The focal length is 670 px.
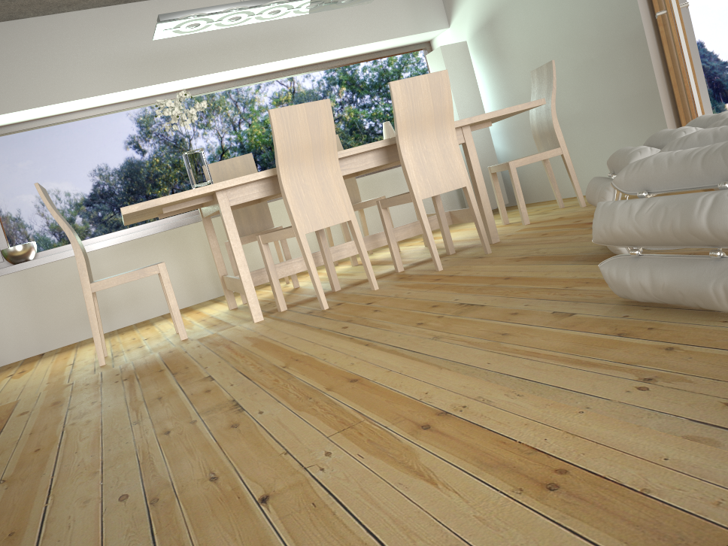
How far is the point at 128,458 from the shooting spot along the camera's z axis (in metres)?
1.80

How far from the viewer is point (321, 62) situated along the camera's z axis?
6234 mm

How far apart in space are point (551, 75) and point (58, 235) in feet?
13.2

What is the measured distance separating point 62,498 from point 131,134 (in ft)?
14.9

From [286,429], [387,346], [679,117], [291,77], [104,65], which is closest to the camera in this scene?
[286,429]

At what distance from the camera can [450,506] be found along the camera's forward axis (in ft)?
3.51

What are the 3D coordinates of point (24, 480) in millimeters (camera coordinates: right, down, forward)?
(-942, 576, 1859)

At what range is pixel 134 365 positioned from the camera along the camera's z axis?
10.7 ft

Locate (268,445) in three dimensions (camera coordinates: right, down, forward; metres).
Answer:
(-0.22, 0.41, 1.59)

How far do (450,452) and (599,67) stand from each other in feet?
14.0

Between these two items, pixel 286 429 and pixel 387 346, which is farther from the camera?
pixel 387 346

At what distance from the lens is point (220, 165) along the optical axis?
4.91 m

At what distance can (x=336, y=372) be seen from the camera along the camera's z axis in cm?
207

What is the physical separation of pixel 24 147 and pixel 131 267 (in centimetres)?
133

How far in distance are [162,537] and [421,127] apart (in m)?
2.69

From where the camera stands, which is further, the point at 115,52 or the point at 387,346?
the point at 115,52

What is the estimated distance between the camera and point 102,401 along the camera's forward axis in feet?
8.65

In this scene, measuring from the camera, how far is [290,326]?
3.12m

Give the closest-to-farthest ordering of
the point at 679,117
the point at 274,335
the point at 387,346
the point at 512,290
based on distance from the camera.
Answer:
the point at 387,346
the point at 512,290
the point at 274,335
the point at 679,117

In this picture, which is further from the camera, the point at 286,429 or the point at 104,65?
the point at 104,65

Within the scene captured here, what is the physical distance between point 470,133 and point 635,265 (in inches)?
90.2

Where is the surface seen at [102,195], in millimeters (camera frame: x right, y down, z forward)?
(-2191, -646, 5548)

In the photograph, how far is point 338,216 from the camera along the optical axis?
11.3 feet
